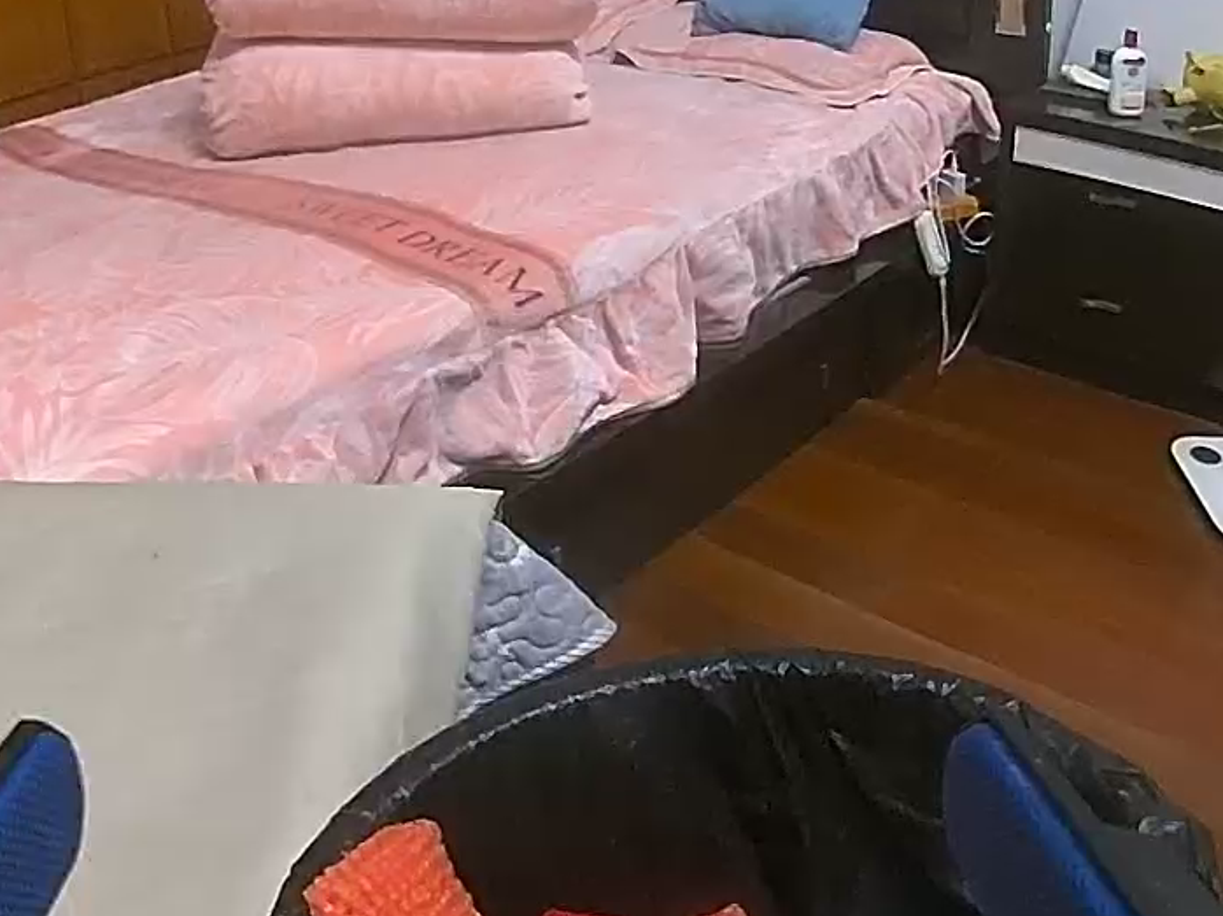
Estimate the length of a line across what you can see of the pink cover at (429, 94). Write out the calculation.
Real size ≈ 59.8 cm
Opposite edges: (200, 101), (587, 90)
Size in pixels = √((587 − 200)² + (101 − 90)²) = 387 px
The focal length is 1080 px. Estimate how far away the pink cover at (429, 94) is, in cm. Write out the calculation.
Distance from the camera = focal length × real size / size in pixels = 1080 × 59.8 / 387 = 166.9 cm
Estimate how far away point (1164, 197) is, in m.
1.48
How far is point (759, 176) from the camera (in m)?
1.41
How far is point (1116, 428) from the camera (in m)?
1.58
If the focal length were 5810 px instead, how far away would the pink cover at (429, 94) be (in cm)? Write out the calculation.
Distance from the camera = focal length × real size / size in pixels = 5810 × 59.8 / 387 = 897.8 cm
